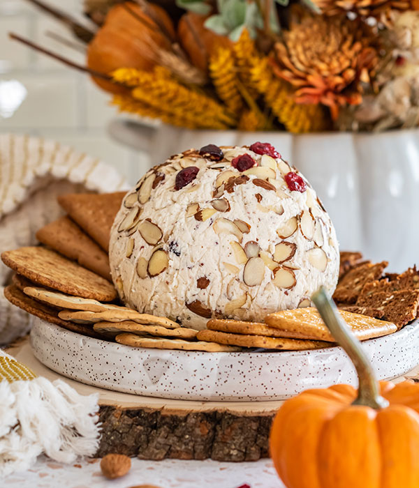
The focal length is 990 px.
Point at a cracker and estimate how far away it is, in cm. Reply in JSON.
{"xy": [259, 341], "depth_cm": 42.7}
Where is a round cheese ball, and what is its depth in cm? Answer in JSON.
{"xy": [223, 238], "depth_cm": 46.5}
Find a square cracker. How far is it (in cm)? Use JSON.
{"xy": [320, 330], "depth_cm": 42.6}
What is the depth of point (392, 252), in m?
0.67
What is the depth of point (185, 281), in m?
0.47
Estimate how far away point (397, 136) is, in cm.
65.1
